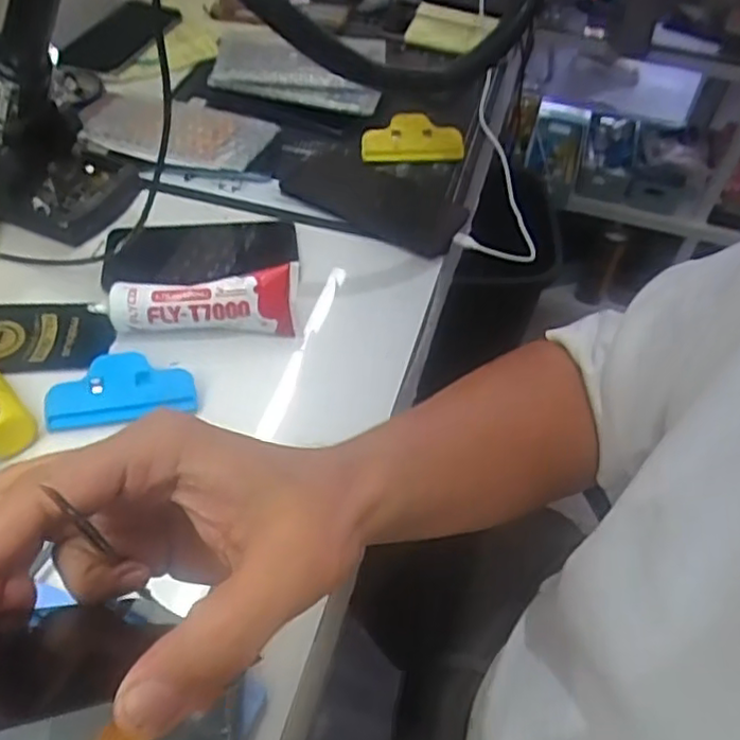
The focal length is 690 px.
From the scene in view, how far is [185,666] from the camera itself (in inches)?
7.58

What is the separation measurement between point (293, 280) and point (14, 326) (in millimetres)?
222

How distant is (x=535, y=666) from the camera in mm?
405

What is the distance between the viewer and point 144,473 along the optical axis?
23.2cm

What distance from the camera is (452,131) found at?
70.4 cm

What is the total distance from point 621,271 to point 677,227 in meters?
0.141

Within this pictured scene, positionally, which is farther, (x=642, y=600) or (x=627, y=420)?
(x=627, y=420)

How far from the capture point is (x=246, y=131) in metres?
0.686

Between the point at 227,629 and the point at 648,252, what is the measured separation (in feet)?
4.809

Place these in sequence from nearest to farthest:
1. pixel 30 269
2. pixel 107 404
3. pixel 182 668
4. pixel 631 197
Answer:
1. pixel 182 668
2. pixel 107 404
3. pixel 30 269
4. pixel 631 197

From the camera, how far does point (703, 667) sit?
256 mm

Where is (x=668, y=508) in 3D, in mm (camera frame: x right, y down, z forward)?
(129, 60, 296)

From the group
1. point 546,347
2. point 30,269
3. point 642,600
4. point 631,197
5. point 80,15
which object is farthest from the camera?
point 631,197

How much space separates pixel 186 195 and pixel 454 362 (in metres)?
0.551

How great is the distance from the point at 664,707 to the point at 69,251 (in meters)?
0.565

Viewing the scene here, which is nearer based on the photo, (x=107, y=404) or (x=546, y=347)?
(x=546, y=347)

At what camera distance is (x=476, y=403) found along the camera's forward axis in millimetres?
368

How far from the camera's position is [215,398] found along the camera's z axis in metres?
0.561

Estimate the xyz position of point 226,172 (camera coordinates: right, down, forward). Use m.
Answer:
(-0.138, -0.190, 0.658)

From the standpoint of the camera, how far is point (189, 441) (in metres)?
0.242

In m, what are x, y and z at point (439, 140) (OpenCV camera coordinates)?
(0.070, -0.232, 0.694)

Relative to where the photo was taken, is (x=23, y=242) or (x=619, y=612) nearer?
(x=619, y=612)

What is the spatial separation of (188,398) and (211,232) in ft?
0.668
